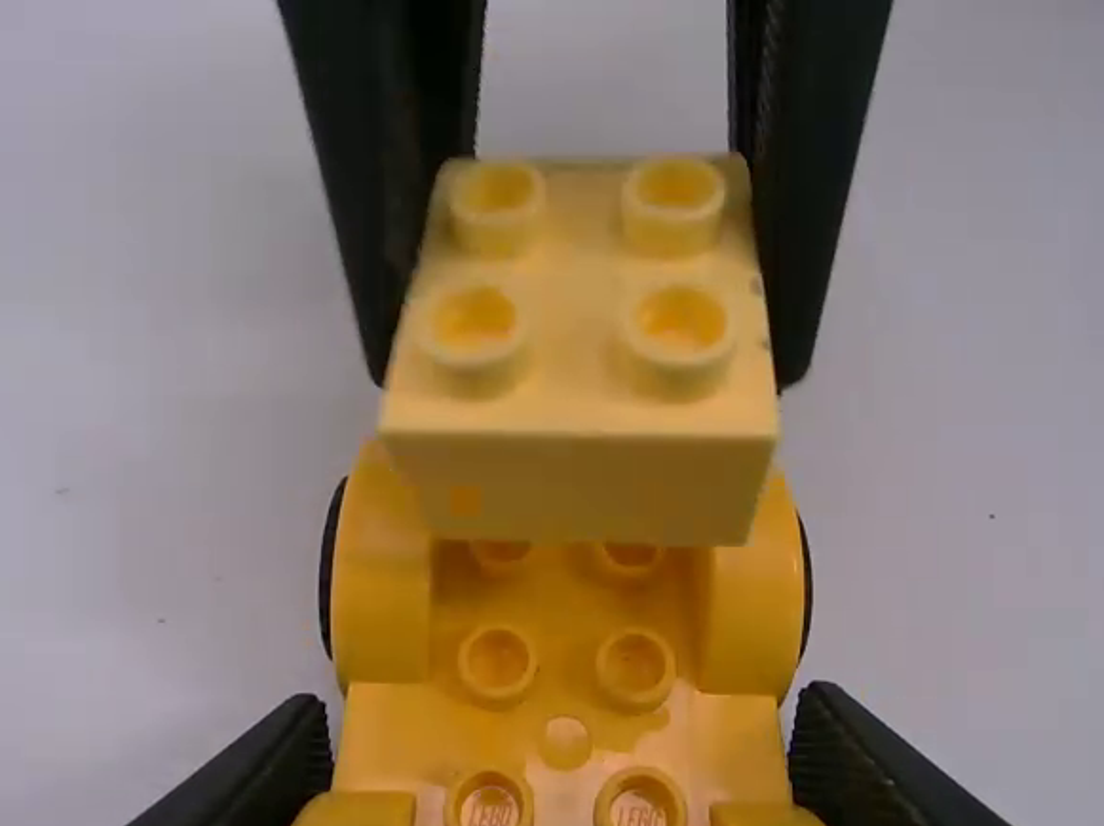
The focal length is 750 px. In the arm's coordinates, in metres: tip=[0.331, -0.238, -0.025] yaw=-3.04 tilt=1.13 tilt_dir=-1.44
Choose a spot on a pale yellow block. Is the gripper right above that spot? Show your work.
Pale yellow block: at (580, 363)
Where the gripper would land: (561, 731)
Gap right in the picture ~ 0.004 m
Gap up in the picture ~ 0.014 m
Picture right, in the arm's axes = (cos(yaw), sin(yaw)) = (cos(-3.04), sin(-3.04)) = (-0.995, -0.101)
Picture up, in the arm's axes = (-sin(yaw), cos(yaw)) = (0.101, -0.995)
Move = gap right * picture right + gap up * picture up = 0.004 * (-0.995, -0.101) + 0.014 * (0.101, -0.995) = (-0.003, -0.014) m
Goal = tip + move = (0.331, -0.238) + (-0.003, -0.014) = (0.328, -0.252) m
Distance to move = sqrt((-0.003)**2 + (-0.014)**2) = 0.014 m
Lined up (within 0.02 m)? 0.014 < 0.02, so yes
